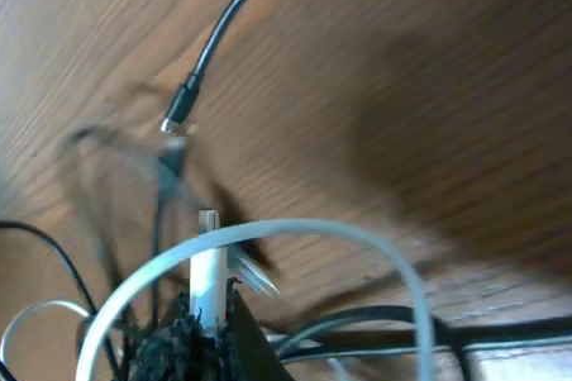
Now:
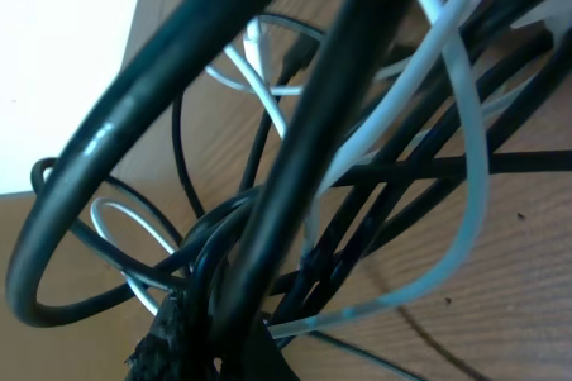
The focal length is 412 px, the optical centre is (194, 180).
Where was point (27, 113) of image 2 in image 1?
out of view
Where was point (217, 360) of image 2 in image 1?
on the gripper
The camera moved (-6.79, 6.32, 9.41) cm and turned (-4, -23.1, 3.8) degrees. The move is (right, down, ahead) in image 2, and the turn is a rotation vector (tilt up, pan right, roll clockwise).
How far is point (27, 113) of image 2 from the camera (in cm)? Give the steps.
Same point in image 1: out of view, so can't triangulate
Estimated depth ≈ 71.6 cm
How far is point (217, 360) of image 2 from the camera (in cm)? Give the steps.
Same point in image 1: it moves with the camera, so can't triangulate
Estimated depth ≈ 6.9 cm
